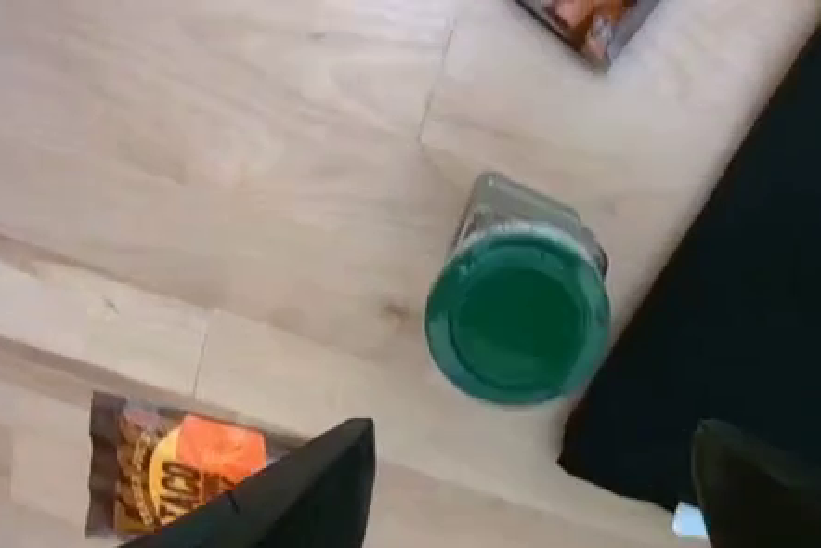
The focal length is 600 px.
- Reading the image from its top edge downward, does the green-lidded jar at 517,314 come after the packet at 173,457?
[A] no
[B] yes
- A
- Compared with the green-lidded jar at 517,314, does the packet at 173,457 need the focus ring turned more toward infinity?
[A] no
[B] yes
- B
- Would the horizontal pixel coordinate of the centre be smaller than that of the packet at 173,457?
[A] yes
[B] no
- B
